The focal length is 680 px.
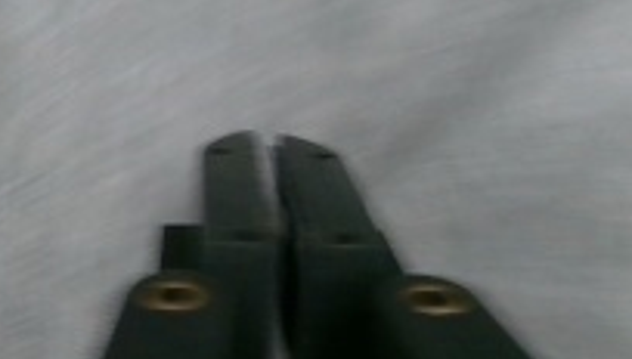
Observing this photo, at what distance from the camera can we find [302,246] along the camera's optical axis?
0.08 m

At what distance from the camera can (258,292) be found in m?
0.08

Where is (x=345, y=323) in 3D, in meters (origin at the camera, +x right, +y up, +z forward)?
(0.003, -0.017, 0.082)

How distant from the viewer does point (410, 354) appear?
67mm

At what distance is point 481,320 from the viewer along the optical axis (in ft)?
0.24

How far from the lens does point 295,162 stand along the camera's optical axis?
4.03 inches

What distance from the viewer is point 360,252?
8.1 cm

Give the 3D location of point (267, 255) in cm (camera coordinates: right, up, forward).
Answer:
(-0.6, -0.9, 8.2)

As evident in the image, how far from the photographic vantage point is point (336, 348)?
0.08 metres

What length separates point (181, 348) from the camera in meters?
0.06

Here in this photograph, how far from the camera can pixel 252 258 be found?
0.268ft
